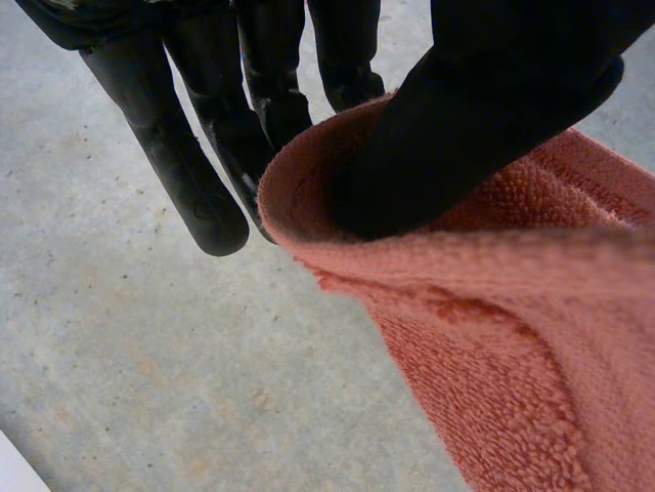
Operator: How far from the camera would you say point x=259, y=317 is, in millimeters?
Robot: 726 mm
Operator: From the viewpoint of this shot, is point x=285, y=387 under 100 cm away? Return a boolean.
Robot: true
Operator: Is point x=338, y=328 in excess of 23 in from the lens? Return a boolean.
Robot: true
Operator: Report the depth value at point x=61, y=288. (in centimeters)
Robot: 71.8 cm
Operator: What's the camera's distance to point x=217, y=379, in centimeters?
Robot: 69.2 cm
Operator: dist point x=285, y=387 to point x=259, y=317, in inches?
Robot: 5.2 in
